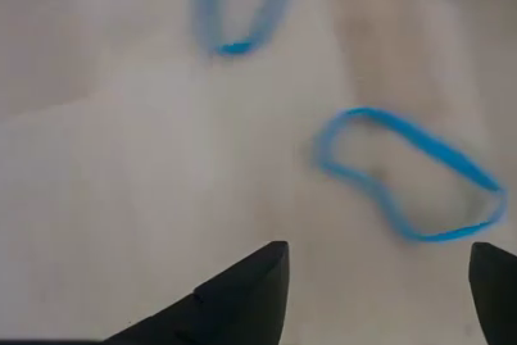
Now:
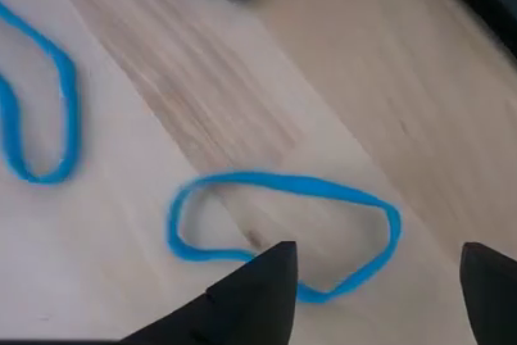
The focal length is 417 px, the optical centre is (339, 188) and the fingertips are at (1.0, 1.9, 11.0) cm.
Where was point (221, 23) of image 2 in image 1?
out of view
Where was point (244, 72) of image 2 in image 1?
[426, 40]
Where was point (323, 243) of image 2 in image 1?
[430, 197]
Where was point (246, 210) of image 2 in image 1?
[384, 150]
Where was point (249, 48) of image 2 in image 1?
[439, 24]
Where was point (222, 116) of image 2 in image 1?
[392, 65]
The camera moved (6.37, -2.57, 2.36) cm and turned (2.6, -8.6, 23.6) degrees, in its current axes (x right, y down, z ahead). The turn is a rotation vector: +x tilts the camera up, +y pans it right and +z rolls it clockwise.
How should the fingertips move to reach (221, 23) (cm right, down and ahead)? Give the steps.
Match in image 1: out of view, so can't triangulate
Estimated depth ~ 13.5 cm
Right of the camera = (x - centre x) * depth / focal length = (221 - 339) * 13.5 / 417 = -3.8 cm
Down from the camera = (y - centre y) * depth / focal length = (23 - 188) * 13.5 / 417 = -5.3 cm
From the fingertips = (right, down, depth) - fingertips = (-3.8, -5.3, 13.5) - (1.0, 1.9, 11.0) = (-4.8, -7.2, 2.5) cm
Between the fingers? no
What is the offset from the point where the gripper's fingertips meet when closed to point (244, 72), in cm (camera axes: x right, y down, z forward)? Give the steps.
Match in image 1: (426, 40)
Lens distortion: small
With the camera's turn undone = (426, 40) rotated by (-2.6, 8.6, -23.6) degrees = (425, 21)
Disparity in x = 425 - 244 = 181 px
Pixels from centre = 425 - 339 = 86 px
Depth = (focal length * move right - pixels from centre * move ahead) / disparity = (417 * 6.37 - 86 * 2.36) / 181 = (2656.29 - 202.96) / 181 = 2453.33 / 181 = 13.6 cm
Right of the camera = (x - centre x) * depth / focal length = (244 - 339) * 13.6 / 417 = -3.1 cm
Down from the camera = (y - centre y) * depth / focal length = (72 - 188) * 13.6 / 417 = -3.8 cm
From the fingertips = (right, down, depth) - fingertips = (-3.1, -3.8, 13.6) - (1.0, 1.9, 11.0) = (-4.1, -5.7, 2.6) cm
Between the fingers? no
